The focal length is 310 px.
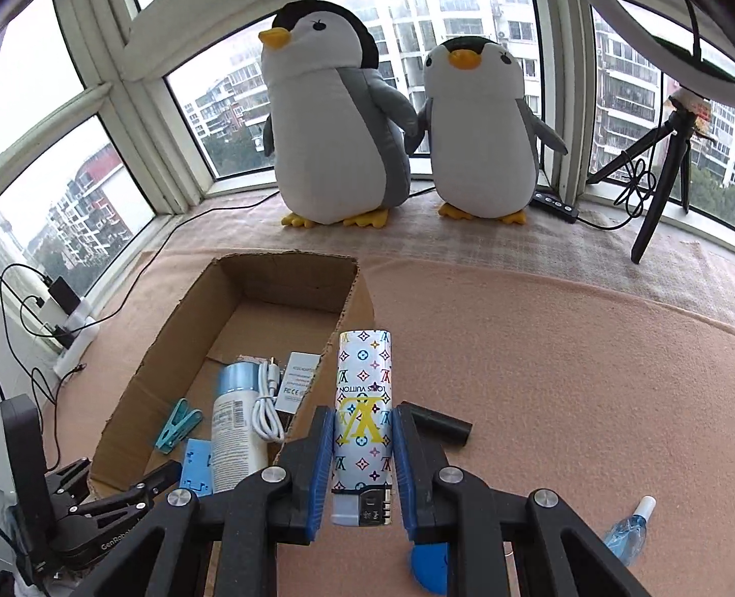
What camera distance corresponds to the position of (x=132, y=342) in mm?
346

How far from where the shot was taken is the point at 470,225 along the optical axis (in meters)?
0.346

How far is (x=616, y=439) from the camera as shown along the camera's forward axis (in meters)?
0.156

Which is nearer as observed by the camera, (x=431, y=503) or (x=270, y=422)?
(x=431, y=503)

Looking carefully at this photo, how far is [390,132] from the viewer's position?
332 mm

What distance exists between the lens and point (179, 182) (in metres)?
0.560

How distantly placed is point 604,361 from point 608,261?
0.138 m

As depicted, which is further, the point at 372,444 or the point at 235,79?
the point at 235,79

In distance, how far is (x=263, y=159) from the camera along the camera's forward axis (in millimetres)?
555

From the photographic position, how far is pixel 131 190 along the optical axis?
517mm

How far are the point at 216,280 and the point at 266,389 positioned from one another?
142 mm

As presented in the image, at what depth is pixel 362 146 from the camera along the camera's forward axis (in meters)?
0.323

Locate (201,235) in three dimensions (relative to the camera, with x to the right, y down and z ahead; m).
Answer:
(-0.295, -0.120, 0.500)

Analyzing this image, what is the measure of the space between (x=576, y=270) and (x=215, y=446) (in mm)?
357

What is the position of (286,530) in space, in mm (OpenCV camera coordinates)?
(-19, 55, 58)

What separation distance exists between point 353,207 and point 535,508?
1.177ft

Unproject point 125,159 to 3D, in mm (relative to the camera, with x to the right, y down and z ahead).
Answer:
(-507, -316, 475)

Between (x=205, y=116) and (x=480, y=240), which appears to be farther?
(x=205, y=116)

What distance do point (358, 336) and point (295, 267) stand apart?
15.3cm

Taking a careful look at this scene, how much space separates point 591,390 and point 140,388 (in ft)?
1.226

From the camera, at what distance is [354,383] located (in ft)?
0.396

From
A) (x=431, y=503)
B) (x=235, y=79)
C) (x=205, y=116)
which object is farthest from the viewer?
(x=205, y=116)

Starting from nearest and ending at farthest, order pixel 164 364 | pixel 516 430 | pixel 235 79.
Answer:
pixel 516 430
pixel 164 364
pixel 235 79
